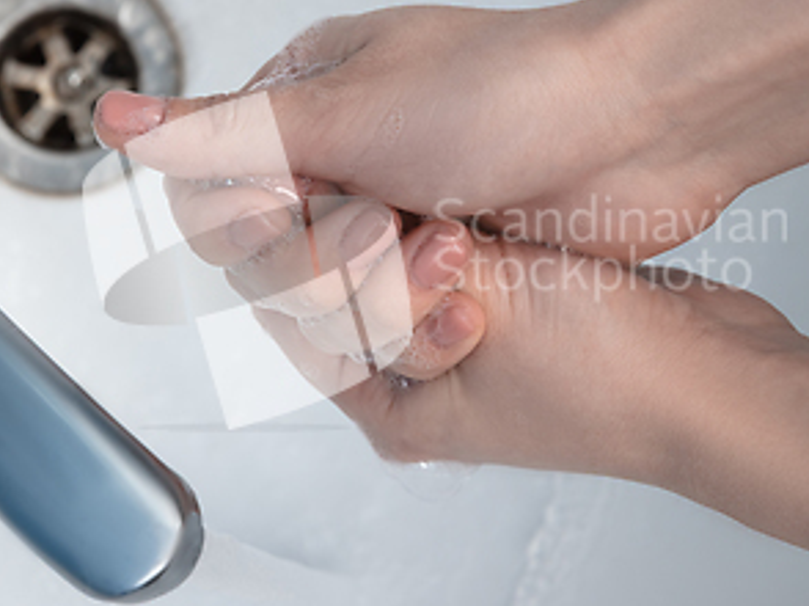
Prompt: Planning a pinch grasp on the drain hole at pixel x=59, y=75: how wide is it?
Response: 4.3cm

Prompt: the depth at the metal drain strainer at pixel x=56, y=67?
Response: 49.2cm

